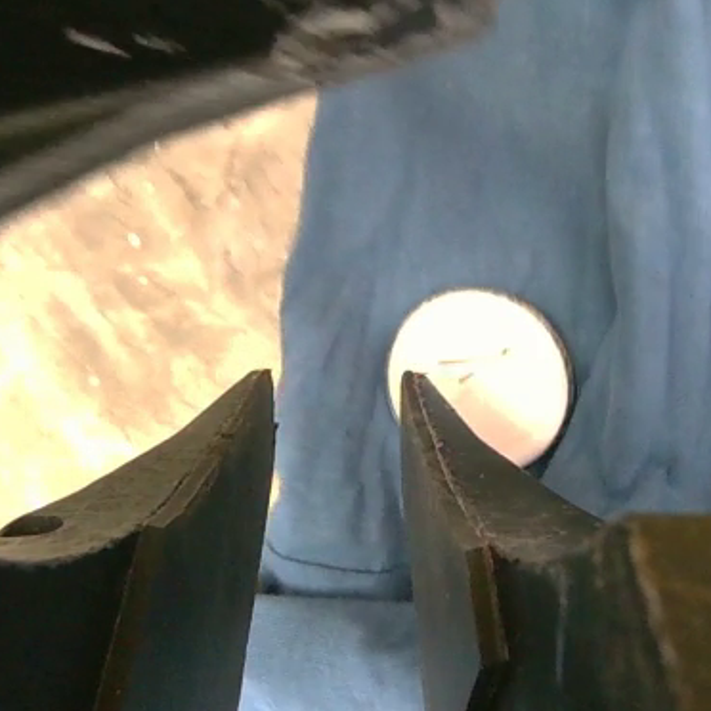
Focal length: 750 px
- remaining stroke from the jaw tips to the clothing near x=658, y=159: 2.2cm.
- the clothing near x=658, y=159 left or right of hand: Right.
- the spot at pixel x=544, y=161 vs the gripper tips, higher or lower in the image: Higher.
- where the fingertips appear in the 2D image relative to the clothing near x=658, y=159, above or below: Below.
